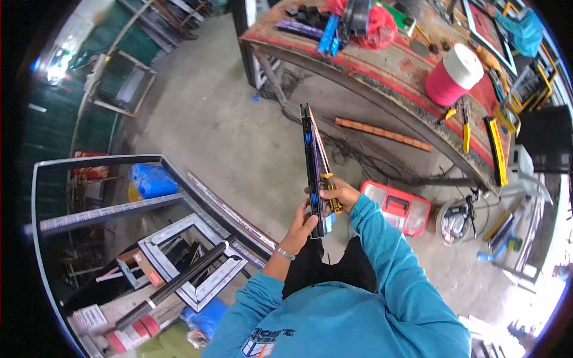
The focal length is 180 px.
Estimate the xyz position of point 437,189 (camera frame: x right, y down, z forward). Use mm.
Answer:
(978, 101, 1086)

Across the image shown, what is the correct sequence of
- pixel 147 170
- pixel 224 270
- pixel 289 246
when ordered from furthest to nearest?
pixel 147 170
pixel 224 270
pixel 289 246

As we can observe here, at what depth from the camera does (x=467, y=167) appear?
46.2cm

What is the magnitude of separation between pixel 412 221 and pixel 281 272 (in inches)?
35.43

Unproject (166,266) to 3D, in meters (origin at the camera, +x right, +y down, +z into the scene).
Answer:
(-0.745, 0.493, 0.701)

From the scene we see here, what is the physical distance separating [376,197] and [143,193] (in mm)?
1545

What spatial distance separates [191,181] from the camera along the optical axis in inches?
51.41

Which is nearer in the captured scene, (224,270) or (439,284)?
(224,270)

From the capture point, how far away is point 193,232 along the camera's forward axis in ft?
6.678

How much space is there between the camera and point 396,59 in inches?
18.68

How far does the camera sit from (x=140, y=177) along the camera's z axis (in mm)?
945

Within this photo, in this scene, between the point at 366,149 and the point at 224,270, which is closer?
the point at 224,270

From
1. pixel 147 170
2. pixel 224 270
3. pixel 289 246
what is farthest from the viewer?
pixel 147 170

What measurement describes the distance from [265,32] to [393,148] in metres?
1.071

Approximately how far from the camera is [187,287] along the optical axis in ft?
2.336

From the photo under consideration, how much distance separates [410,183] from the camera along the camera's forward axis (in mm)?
1172

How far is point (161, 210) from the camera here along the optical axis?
117.2 centimetres

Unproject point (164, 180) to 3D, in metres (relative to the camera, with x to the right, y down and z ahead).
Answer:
(-1.126, 0.039, 1.180)

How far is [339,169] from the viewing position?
1240mm

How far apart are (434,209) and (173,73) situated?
277.8 cm

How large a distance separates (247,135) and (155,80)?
5.484 feet

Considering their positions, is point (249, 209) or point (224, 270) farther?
point (249, 209)

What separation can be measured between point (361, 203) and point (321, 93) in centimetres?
107.5
